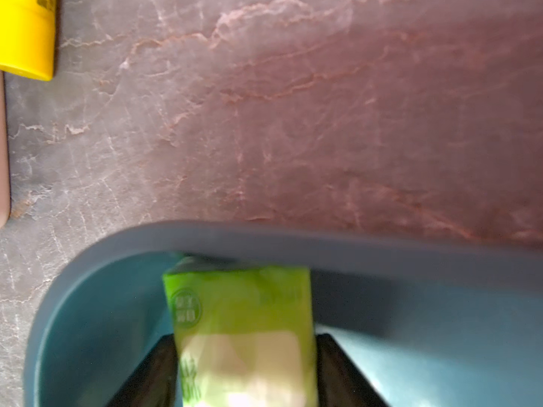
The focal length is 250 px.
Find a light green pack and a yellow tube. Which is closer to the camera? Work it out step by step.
Light green pack: at (240, 308), depth ~ 8.4 cm
Yellow tube: at (19, 8), depth ~ 11.2 cm
Compare the depths: 8.4 < 11.2
Closer to the camera: light green pack
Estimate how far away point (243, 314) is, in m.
0.084
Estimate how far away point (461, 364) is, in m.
0.094
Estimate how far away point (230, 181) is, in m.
0.115
